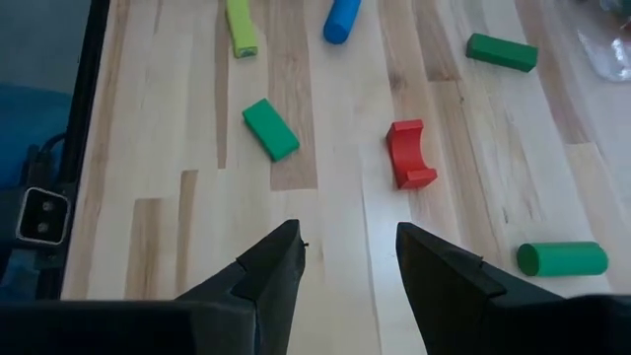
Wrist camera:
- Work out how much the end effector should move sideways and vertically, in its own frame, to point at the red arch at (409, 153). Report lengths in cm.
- 7.7cm right and 3.2cm down
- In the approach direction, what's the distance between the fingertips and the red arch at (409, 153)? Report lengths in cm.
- 20.9cm
